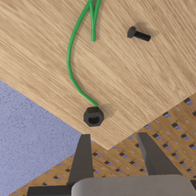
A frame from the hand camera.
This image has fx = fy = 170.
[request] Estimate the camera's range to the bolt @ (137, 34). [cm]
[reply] 26.9 centimetres
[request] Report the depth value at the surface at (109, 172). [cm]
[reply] 161.4 centimetres
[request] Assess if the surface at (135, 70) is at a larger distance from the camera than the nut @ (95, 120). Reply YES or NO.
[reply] NO
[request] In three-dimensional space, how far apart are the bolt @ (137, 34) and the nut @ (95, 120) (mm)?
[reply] 192 millimetres
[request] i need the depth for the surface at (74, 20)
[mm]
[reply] 259 millimetres
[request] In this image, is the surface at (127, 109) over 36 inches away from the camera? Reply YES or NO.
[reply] NO
